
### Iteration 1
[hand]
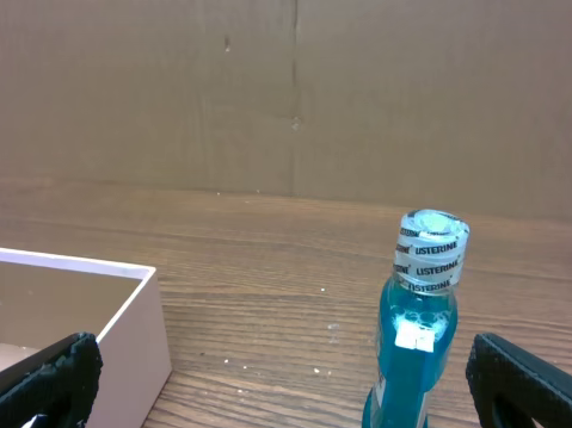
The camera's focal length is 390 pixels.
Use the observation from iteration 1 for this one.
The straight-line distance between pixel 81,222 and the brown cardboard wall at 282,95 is thirty-five centimetres.

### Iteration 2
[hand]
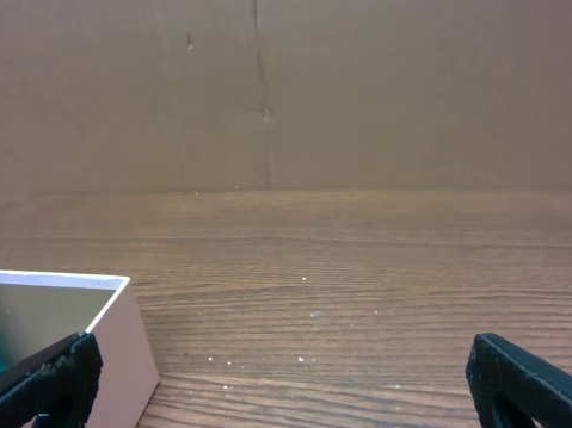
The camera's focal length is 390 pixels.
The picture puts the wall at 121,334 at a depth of twenty-six centimetres.
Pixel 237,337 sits thirty-five centimetres from the camera.
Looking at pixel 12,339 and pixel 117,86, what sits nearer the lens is pixel 12,339.
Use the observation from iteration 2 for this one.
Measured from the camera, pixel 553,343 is thirty-two centimetres away.
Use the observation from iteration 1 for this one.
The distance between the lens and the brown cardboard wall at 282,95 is fifty-seven centimetres.
